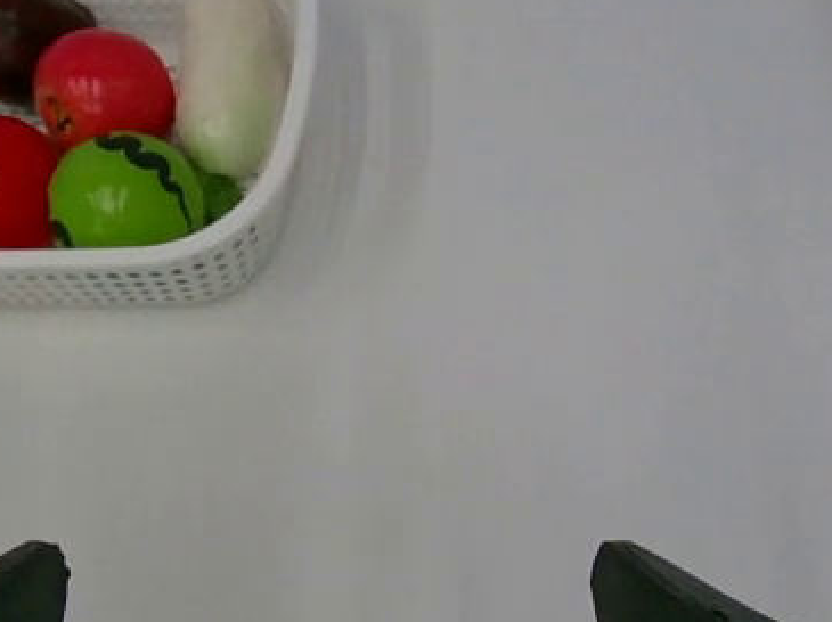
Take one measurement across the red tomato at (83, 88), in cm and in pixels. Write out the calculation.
Real size ≈ 7.7 cm
Edges: (34, 94), (170, 78)
Size in the image = sqrt((170 - 34)^2 + (94 - 78)^2) = 137 px
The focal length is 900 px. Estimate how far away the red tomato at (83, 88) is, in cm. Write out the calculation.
Depth = focal length * real size / size in the image = 900 * 7.7 / 137 = 50.6 cm
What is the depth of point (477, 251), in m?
0.51
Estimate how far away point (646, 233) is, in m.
0.50
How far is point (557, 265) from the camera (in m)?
0.50
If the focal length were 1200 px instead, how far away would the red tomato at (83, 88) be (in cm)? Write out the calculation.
Depth = focal length * real size / size in the image = 1200 * 7.7 / 137 = 67.4 cm
